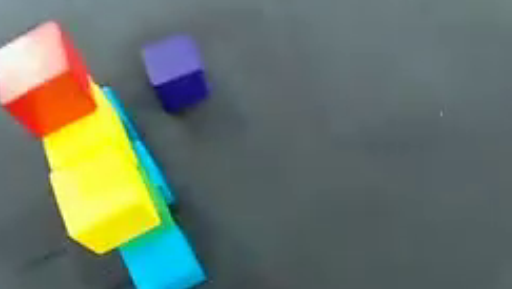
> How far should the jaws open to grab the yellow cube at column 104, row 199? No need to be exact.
Best guess: 3 cm.
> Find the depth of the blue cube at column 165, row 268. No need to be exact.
It's roughly 21 cm from the lens.
